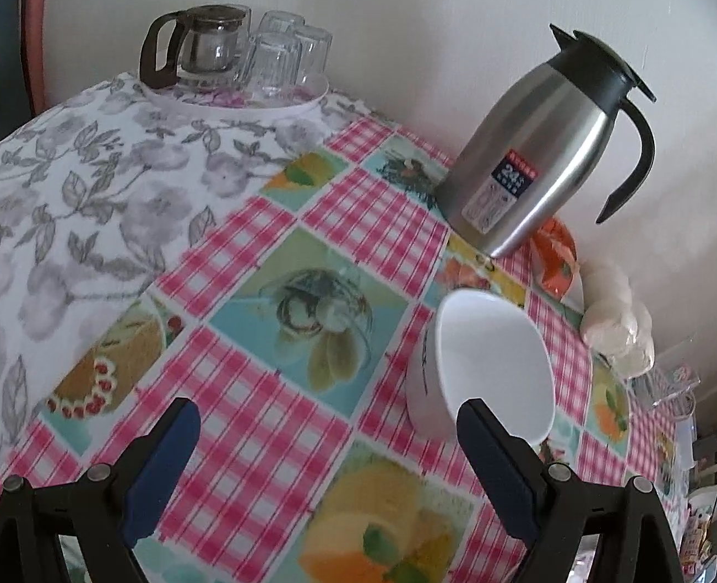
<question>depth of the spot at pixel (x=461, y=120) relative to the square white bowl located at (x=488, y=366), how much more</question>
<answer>19.0 cm.</answer>
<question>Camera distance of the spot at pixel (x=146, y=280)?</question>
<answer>20.3 cm.</answer>
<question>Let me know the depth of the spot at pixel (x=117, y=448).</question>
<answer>14.2 cm.</answer>
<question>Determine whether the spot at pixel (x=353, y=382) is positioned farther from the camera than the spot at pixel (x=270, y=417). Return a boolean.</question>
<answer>True</answer>
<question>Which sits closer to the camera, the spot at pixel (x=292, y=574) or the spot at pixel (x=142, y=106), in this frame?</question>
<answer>The spot at pixel (x=292, y=574).</answer>
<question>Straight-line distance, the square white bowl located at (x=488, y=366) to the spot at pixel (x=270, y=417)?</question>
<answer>17.3 cm.</answer>
